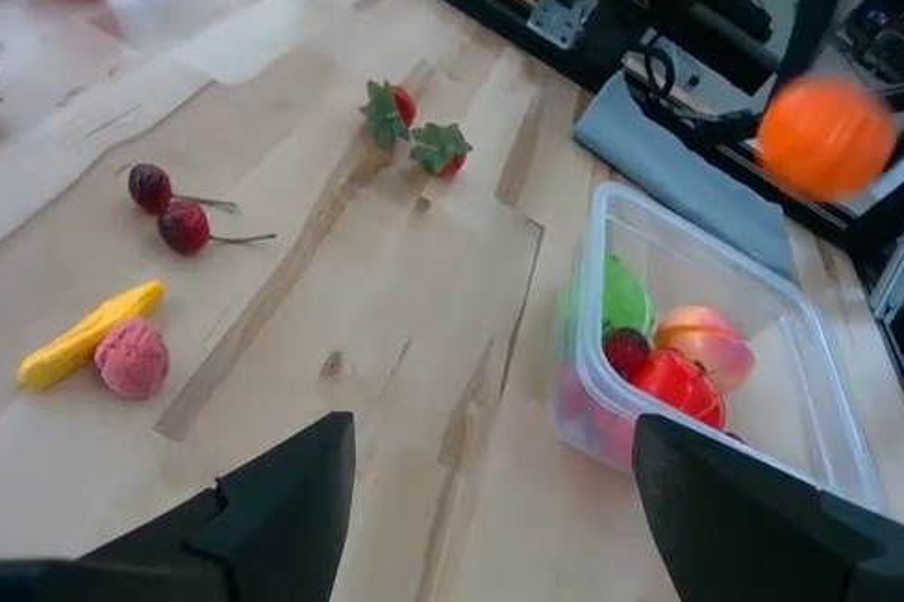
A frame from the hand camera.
From the camera's view, is it untrue that the large red strawberry at pixel (389, 108) is not to the left of the dark red berry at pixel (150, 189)?
No

Were the dark red berry and the large red strawberry at pixel (389, 108) swapped, would the camera then see the large red strawberry at pixel (389, 108) to the left or right of the dark red berry?
Left

